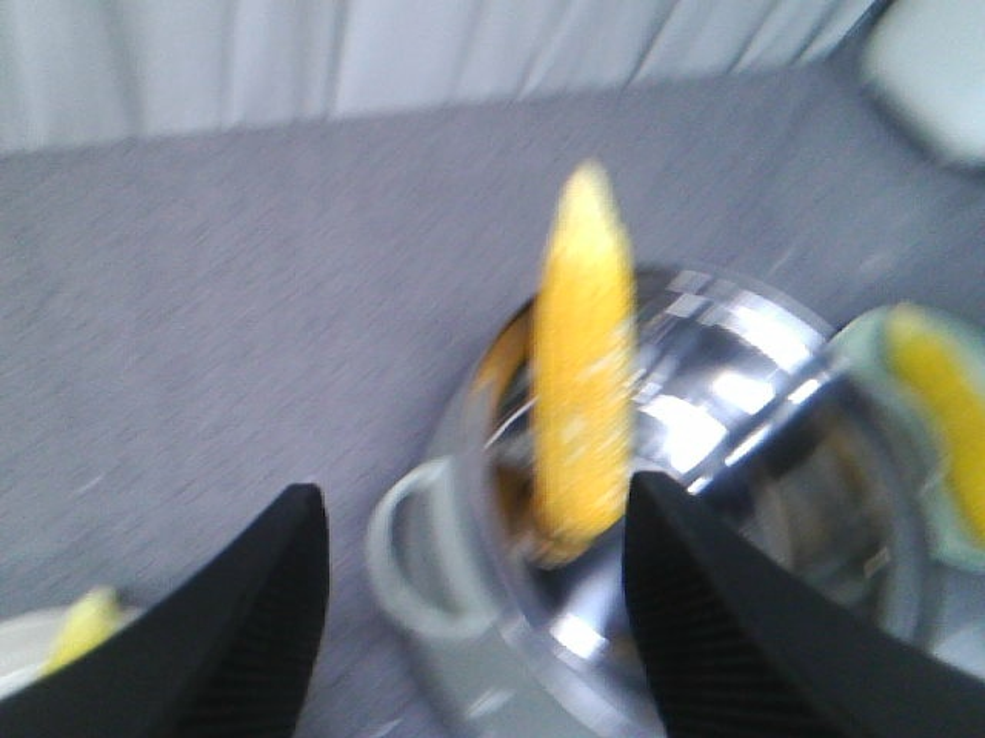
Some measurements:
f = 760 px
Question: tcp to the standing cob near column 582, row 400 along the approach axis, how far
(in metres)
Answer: Roughly 0.222 metres ahead of the tips.

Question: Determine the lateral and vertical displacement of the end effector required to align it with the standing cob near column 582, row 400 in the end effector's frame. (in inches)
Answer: Go 2.2 inches to the right and 3.5 inches down.

